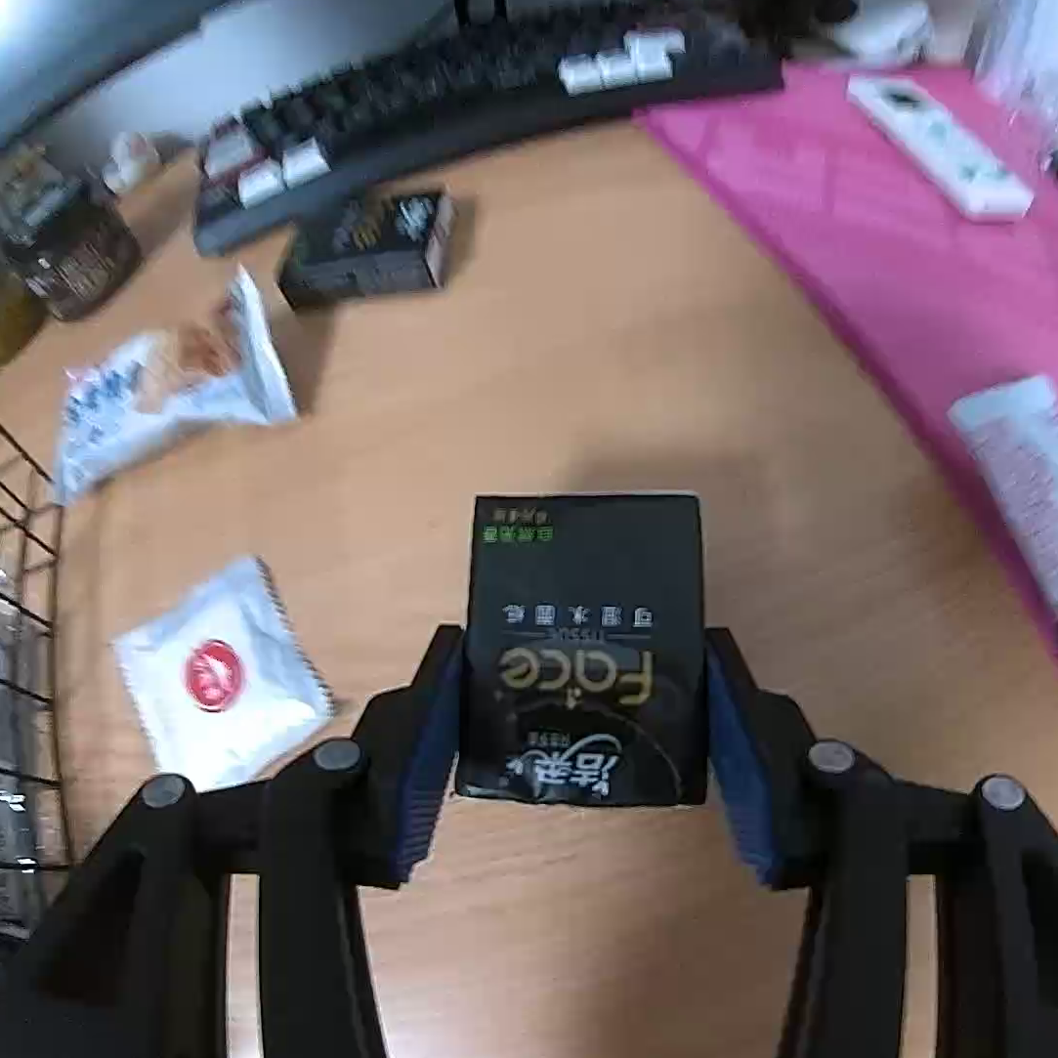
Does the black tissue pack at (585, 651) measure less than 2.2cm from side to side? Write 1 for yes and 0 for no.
0
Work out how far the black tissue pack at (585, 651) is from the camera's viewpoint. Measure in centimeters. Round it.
11
